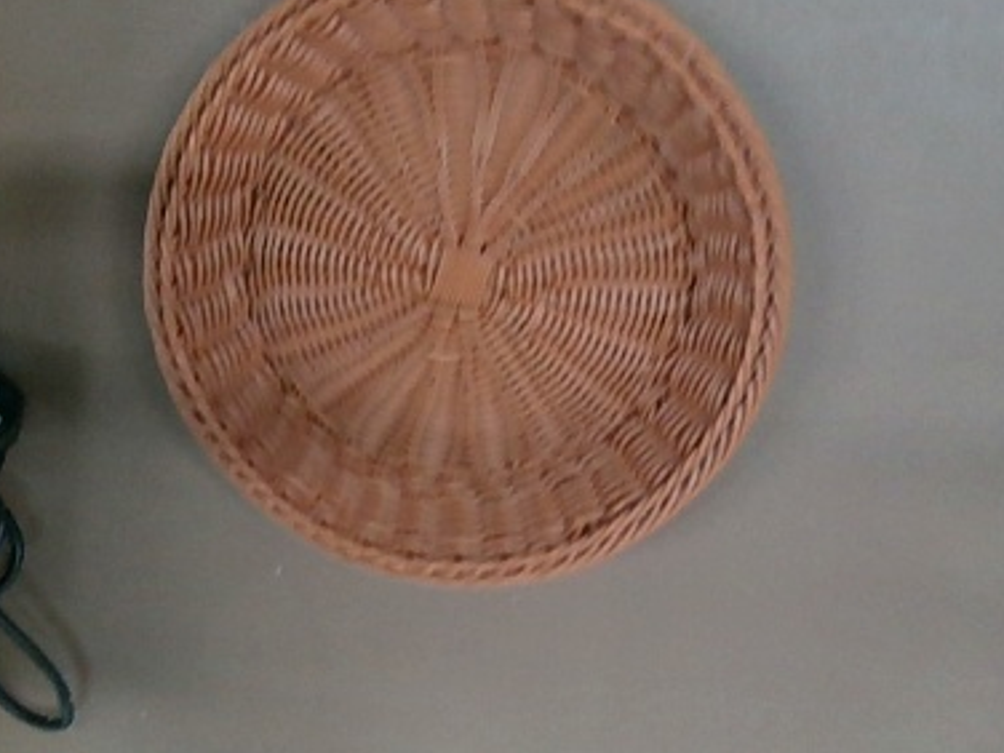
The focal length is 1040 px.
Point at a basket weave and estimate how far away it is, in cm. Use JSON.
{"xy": [465, 273], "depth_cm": 51.1}
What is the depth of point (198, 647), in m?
0.61
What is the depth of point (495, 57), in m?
0.47
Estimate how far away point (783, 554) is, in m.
0.56
